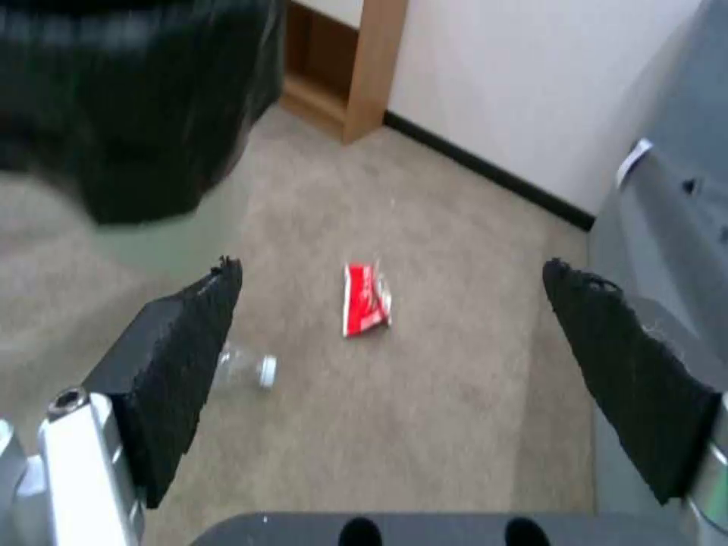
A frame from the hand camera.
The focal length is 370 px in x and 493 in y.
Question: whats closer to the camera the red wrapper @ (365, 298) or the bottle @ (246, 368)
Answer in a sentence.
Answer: From the camera's viewpoint, the closer of the red wrapper @ (365, 298) and the bottle @ (246, 368) is the bottle.

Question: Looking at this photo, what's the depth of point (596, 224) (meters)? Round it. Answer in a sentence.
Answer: From the viewpoint of this photo, point (596, 224) is 1.19 meters away.

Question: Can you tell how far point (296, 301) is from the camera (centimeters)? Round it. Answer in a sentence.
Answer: Relative to the camera, point (296, 301) sits at a depth of 69 centimeters.

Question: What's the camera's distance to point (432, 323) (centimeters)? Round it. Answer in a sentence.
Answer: From where the picture was taken, point (432, 323) is about 75 centimeters away.

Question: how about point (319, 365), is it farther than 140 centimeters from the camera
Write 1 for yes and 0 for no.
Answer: 0

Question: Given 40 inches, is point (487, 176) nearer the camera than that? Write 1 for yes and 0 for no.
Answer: 0

